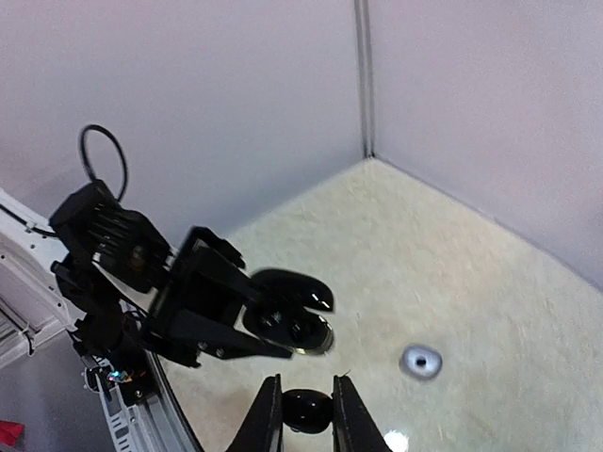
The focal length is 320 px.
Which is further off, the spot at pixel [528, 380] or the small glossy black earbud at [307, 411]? spot at pixel [528, 380]
